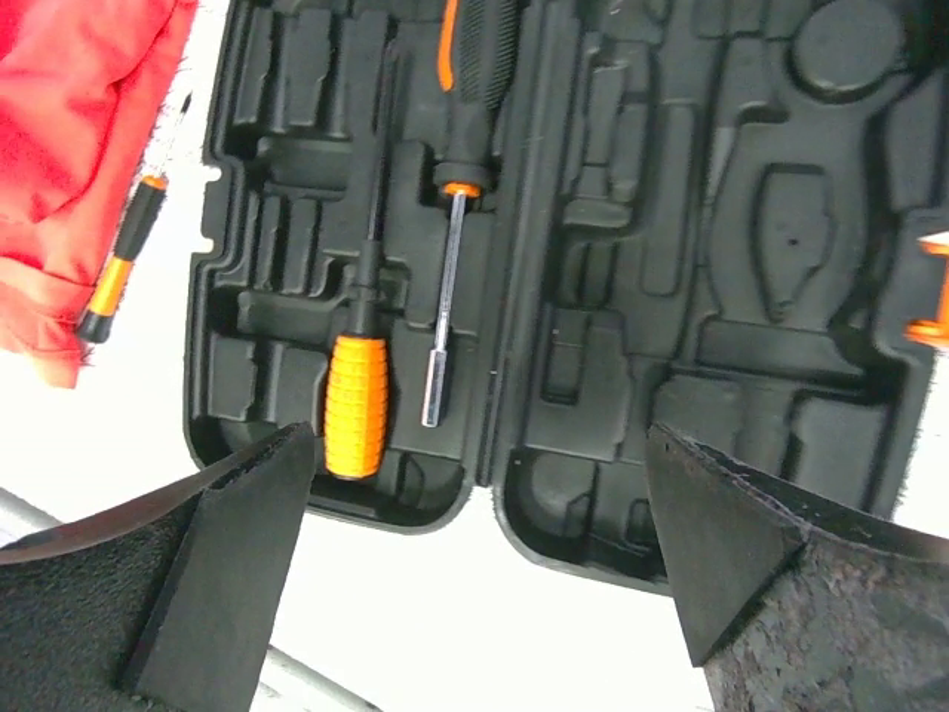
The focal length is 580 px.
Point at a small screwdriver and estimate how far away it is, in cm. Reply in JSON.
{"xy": [94, 330], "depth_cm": 30.7}
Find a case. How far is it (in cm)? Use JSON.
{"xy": [693, 258], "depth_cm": 23.7}
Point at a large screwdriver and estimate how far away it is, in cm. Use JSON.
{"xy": [479, 28], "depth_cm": 22.9}
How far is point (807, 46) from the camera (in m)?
0.21
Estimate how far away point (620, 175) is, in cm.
22.6
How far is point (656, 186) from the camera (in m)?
0.23
